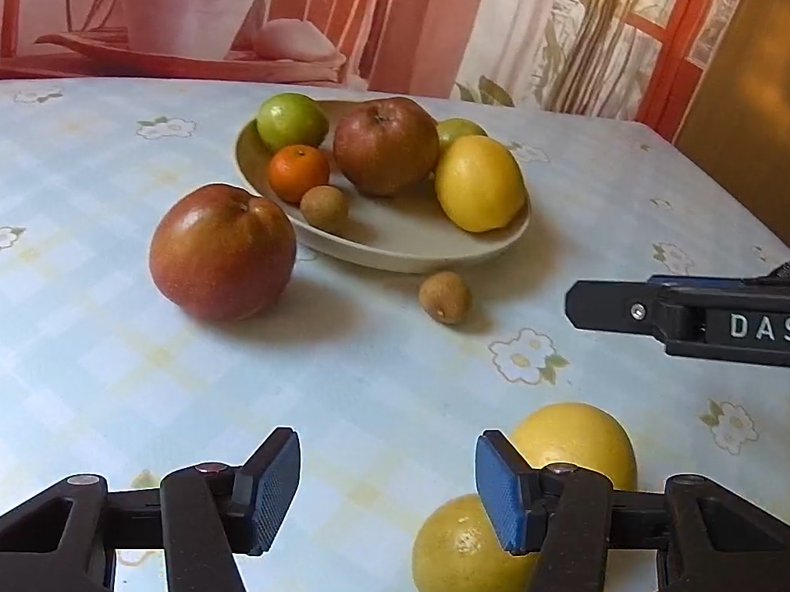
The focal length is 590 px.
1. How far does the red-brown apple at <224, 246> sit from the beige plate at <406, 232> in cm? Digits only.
14.3
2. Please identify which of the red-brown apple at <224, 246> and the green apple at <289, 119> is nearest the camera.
red-brown apple
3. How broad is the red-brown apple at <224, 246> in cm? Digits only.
6.5
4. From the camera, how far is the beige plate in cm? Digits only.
35.6
